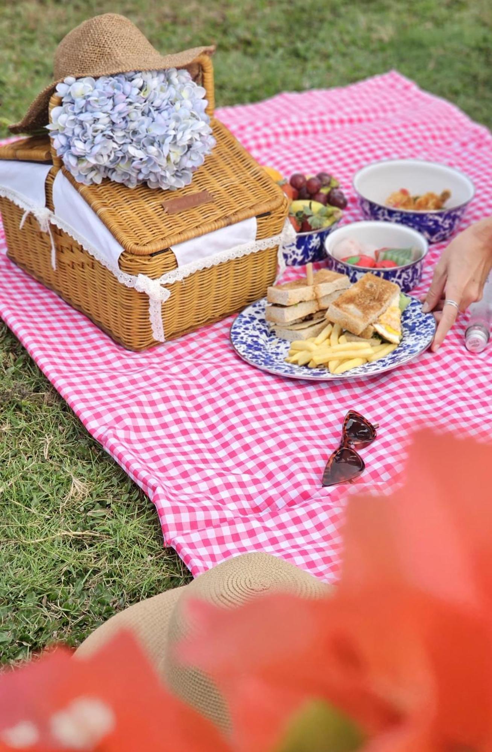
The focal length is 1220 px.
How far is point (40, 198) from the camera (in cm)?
158.4
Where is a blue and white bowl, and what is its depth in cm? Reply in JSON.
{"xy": [416, 185], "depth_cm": 193.6}
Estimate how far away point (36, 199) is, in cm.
159.0
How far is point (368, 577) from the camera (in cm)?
72.3
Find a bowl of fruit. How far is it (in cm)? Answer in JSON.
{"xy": [377, 252], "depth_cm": 171.2}
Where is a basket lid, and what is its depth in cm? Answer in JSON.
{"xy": [189, 203], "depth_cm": 152.9}
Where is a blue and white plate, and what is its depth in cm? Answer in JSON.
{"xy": [278, 349], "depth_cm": 156.5}
